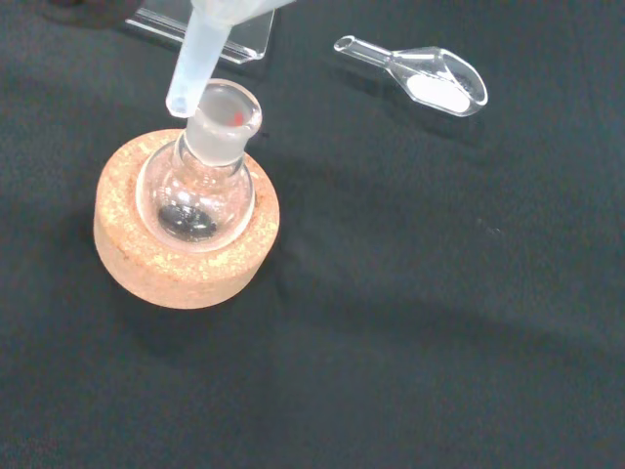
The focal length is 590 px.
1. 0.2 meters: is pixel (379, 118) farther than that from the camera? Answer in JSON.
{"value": true}
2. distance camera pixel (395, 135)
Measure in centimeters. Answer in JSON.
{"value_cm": 36.8}
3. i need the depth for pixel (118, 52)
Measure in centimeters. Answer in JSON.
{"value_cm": 32.1}
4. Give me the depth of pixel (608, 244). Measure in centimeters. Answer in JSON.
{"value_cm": 39.2}
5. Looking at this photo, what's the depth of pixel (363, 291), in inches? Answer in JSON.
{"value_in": 12.0}
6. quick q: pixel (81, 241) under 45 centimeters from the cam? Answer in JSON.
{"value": true}
